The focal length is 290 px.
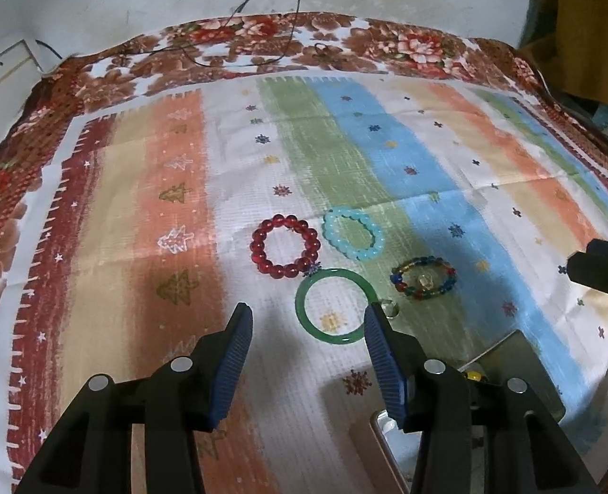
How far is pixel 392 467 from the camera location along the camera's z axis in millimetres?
124

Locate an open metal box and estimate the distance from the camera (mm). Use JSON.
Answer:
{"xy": [526, 372], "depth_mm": 164}

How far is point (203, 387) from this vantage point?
7.1cm

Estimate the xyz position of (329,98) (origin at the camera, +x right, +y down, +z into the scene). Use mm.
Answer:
(50, -287, 513)

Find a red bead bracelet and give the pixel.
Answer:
(282, 247)

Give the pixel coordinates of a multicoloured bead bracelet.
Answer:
(422, 278)

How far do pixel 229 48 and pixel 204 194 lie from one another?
1.918 feet

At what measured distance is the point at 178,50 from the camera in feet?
2.061

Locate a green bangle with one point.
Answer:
(334, 313)

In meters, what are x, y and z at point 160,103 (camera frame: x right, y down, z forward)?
(-0.291, -0.288, 0.486)

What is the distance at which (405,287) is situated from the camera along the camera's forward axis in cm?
27.8

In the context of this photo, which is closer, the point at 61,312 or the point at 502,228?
the point at 61,312

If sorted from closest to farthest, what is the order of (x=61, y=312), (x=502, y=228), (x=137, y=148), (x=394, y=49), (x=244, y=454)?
(x=244, y=454), (x=61, y=312), (x=502, y=228), (x=137, y=148), (x=394, y=49)

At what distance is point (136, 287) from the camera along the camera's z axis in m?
0.254

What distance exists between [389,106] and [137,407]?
59.8cm

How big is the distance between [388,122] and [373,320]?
46.2cm

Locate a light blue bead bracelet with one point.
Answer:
(353,233)

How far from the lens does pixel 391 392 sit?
76 mm

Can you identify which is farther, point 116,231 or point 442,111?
point 442,111

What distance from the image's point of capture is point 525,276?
0.288m

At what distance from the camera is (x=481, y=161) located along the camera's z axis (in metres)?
0.428

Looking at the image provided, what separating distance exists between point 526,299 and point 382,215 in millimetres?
209
